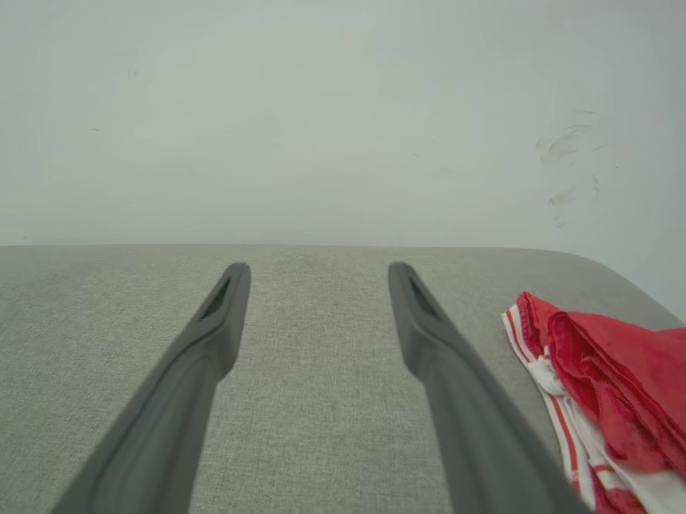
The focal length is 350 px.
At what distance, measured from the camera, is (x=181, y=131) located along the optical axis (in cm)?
61.1

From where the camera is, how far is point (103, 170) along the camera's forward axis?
650mm

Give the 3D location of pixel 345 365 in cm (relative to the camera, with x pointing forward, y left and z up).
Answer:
(27.9, -0.1, -8.6)

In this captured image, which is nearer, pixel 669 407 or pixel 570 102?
pixel 669 407

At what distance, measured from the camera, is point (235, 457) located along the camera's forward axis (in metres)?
0.211

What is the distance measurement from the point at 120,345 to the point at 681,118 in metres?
0.840

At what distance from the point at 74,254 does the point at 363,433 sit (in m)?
0.501

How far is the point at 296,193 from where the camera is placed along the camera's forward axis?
2.132ft

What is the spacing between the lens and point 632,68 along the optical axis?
54.1 cm

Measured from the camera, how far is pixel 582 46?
0.532 metres

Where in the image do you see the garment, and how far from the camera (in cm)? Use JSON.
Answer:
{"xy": [644, 385], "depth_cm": 21.9}

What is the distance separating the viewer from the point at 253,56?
556mm

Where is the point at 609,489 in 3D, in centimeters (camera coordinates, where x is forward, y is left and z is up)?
(19.6, -14.7, -12.8)

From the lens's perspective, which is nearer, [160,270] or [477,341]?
[477,341]

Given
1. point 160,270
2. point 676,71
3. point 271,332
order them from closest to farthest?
point 271,332 < point 160,270 < point 676,71

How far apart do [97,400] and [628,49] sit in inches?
31.25

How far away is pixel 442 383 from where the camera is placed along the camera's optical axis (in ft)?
0.244

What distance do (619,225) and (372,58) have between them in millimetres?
528
